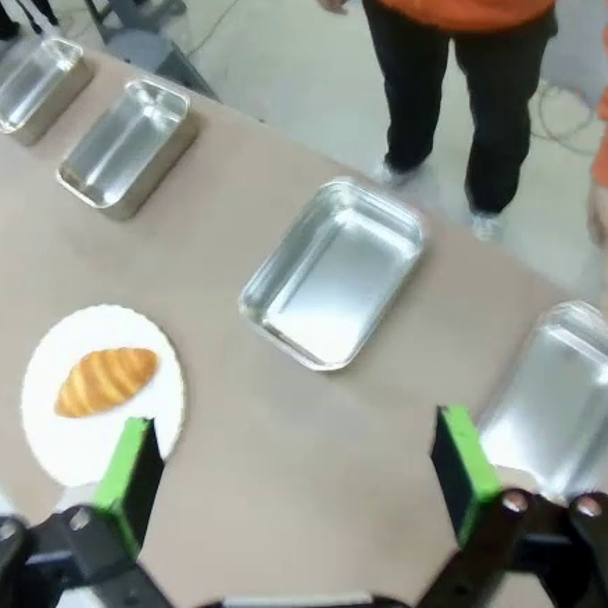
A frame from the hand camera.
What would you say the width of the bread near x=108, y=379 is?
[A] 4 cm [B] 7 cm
B
